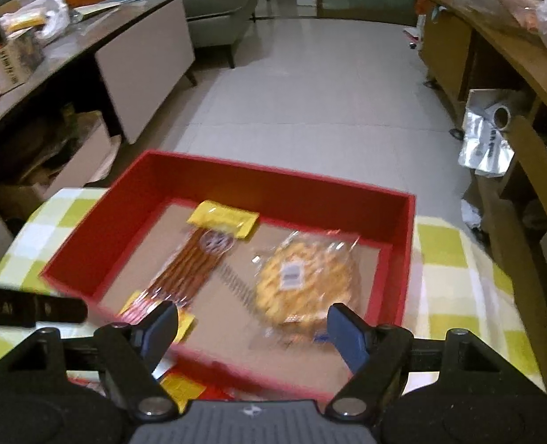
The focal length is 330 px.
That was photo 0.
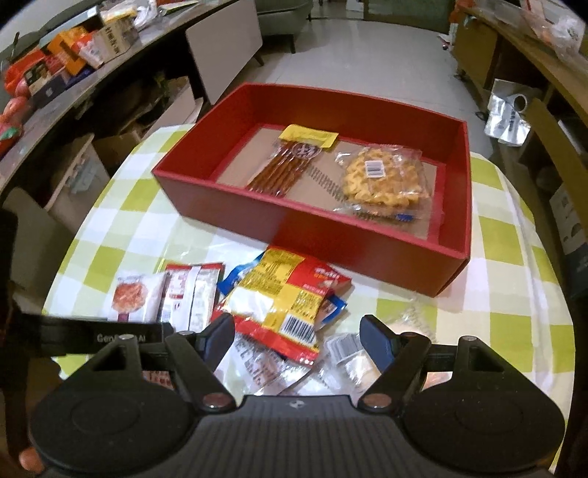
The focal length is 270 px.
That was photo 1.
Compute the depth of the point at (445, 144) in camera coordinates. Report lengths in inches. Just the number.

10.6

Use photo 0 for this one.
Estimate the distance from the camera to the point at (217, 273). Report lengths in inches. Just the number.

12.2

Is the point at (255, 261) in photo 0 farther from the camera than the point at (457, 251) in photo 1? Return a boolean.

True

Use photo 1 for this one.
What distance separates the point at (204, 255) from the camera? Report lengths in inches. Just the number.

10.4

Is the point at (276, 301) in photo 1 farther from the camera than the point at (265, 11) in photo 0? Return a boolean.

False

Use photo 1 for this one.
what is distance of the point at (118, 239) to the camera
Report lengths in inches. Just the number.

11.4

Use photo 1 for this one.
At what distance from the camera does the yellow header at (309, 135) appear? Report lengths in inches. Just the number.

12.9

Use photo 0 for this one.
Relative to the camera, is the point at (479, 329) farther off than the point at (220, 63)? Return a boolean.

False

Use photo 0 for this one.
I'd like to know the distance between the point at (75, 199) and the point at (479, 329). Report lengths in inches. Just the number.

20.3

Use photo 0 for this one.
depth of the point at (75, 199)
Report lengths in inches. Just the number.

16.1

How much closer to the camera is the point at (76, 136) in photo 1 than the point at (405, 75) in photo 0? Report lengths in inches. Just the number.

31.3

